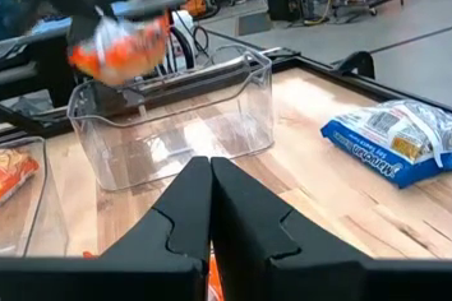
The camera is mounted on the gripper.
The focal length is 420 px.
Check whether the packet at pixel 410,139 lies right of the TCP. True or false?

True.

How much reach is still needed along the approach axis to get level with the packet at pixel 410,139? Use cm. No need to be exact.

About 27 centimeters.

